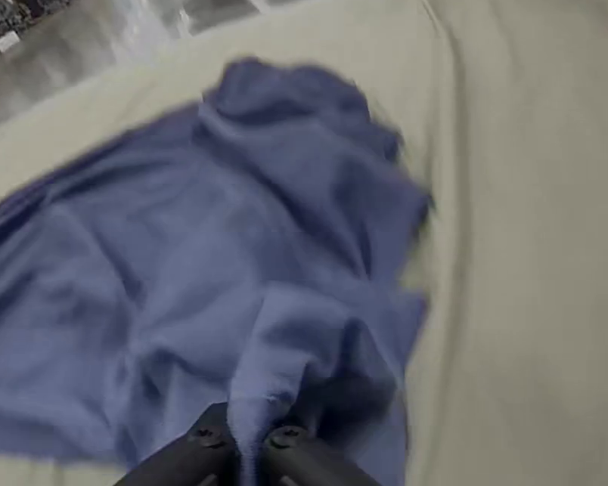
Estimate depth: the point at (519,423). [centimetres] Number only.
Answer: 17.7
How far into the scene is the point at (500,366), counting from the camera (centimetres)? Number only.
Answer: 19.8
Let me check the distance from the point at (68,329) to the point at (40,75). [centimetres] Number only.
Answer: 341.1
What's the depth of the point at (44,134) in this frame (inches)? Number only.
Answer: 22.1
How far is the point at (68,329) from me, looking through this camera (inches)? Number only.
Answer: 9.1
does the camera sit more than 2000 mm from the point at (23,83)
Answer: Yes
